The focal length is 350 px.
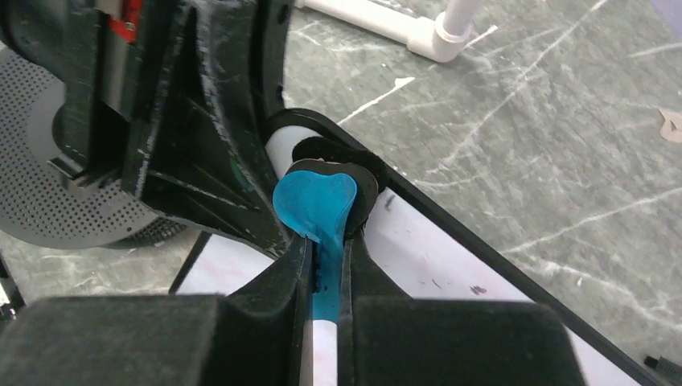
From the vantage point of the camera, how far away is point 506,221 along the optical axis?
340 millimetres

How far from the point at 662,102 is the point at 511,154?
175 mm

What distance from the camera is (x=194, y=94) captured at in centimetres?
12.5

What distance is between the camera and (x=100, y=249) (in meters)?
0.330

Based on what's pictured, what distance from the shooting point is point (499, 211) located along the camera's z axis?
342mm

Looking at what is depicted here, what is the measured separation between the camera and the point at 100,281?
325 mm

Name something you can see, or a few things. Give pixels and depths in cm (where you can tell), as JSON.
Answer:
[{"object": "blue eraser handle", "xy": [315, 205], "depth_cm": 12.1}, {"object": "white board", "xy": [458, 273]}]

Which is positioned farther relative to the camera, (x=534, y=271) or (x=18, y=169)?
(x=534, y=271)

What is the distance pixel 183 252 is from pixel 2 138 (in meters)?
0.167

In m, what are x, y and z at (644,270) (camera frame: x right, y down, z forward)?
(0.288, 0.077, 0.335)

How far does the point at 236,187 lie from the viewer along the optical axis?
0.496 ft

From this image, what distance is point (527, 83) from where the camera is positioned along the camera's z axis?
1.197ft

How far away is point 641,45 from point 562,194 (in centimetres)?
19.4

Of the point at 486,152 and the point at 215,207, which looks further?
the point at 486,152

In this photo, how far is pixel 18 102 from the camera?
284 mm

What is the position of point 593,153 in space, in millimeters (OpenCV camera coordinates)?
(252, -38, 353)

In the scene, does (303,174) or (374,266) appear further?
(303,174)

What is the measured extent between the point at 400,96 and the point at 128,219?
27.1 centimetres
